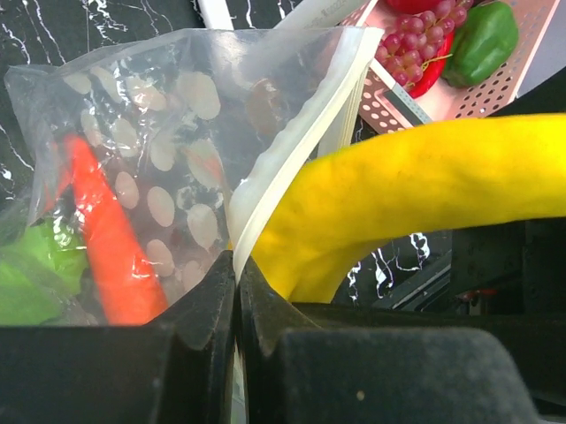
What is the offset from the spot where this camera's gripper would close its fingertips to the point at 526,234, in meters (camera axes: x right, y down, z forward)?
(0.111, -0.011, 0.007)

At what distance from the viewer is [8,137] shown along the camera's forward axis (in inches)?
11.39

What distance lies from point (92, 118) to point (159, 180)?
73 millimetres

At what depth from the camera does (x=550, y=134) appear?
9.5 cm

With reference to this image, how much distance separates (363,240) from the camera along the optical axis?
12.9 cm

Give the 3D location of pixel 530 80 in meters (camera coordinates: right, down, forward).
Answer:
(0.384, -0.205, 0.638)

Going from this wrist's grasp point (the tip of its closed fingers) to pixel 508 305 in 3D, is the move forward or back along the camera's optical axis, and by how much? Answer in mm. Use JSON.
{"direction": "forward", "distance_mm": 31}

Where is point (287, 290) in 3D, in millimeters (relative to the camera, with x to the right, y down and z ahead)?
(1, 29, 144)

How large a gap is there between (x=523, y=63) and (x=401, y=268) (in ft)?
0.94

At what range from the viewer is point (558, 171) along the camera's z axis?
0.310 ft

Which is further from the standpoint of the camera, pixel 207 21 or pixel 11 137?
pixel 207 21

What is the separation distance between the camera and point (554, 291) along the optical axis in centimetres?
13.6

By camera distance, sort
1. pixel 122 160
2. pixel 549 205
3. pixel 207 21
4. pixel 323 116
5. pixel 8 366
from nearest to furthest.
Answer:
pixel 8 366 → pixel 549 205 → pixel 323 116 → pixel 122 160 → pixel 207 21

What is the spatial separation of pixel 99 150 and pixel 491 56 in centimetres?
47.0

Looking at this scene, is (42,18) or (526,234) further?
(42,18)

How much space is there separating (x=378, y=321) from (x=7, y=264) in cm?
26.1

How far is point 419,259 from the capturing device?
1.667 feet

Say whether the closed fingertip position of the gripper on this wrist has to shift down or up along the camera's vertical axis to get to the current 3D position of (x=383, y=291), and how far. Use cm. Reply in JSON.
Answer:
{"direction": "down", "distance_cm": 7.8}

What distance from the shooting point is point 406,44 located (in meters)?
0.45

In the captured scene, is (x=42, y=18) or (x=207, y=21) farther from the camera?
(x=207, y=21)

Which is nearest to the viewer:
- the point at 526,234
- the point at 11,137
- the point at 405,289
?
the point at 526,234

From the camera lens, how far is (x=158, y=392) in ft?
0.10

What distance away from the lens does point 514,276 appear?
0.16 meters

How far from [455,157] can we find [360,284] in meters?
0.38

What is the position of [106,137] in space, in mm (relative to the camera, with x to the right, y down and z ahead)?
(-122, -52, 254)

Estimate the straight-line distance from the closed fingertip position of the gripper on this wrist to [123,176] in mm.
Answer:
141
